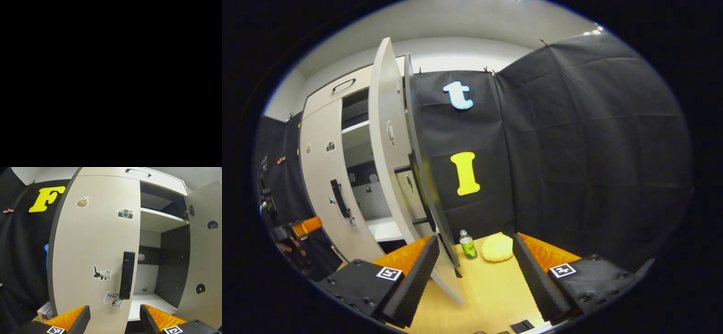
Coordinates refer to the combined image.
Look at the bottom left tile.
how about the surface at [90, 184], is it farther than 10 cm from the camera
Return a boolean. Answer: True
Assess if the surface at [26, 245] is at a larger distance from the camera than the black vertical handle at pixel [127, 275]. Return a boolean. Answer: True
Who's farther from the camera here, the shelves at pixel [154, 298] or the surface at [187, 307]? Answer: The shelves at pixel [154, 298].
